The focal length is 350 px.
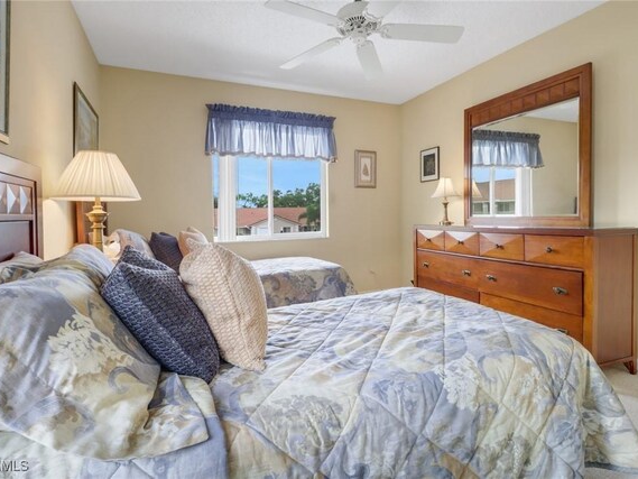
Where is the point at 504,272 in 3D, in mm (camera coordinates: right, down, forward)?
(1430, 252, 2778)

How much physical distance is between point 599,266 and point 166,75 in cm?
403

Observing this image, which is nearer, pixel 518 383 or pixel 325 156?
pixel 518 383

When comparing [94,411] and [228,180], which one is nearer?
[94,411]

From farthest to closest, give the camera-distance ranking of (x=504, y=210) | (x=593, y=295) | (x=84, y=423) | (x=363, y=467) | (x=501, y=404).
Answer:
(x=504, y=210)
(x=593, y=295)
(x=501, y=404)
(x=363, y=467)
(x=84, y=423)

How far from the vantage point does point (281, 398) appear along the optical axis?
0.92m

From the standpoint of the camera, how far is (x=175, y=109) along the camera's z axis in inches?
144

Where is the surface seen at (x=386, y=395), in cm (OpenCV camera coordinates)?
(18, 43, 97)

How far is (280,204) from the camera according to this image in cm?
430

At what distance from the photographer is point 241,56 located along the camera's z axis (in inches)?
129

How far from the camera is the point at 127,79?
136 inches

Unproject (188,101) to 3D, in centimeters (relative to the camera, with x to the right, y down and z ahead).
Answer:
(-138, -146, 370)

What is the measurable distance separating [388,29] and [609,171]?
6.19ft

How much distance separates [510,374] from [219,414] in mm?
874

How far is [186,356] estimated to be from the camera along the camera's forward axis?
38.3 inches

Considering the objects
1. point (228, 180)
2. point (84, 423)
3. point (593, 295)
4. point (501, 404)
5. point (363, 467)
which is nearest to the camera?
point (84, 423)

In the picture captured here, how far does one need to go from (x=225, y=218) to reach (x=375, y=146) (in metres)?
2.16

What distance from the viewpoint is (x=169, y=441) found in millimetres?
735

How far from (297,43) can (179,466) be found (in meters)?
3.17

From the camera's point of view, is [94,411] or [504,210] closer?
[94,411]

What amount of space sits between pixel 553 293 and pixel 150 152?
3.73 meters

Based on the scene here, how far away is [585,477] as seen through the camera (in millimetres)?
1455

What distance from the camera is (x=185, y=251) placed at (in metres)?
2.46
